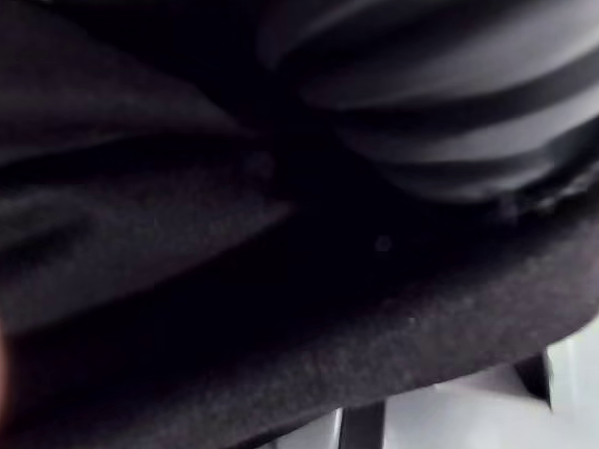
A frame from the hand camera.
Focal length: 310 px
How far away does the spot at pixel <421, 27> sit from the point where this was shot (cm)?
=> Its depth is about 6.9 cm.
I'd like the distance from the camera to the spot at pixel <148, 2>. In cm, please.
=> Close to 7.8 cm.
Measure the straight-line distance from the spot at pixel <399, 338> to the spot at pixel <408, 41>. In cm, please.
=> That's roughly 6.3 cm.
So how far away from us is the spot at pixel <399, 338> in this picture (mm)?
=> 62 mm or so.
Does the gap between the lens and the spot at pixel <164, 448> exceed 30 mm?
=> Yes.
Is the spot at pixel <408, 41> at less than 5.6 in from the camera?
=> Yes.
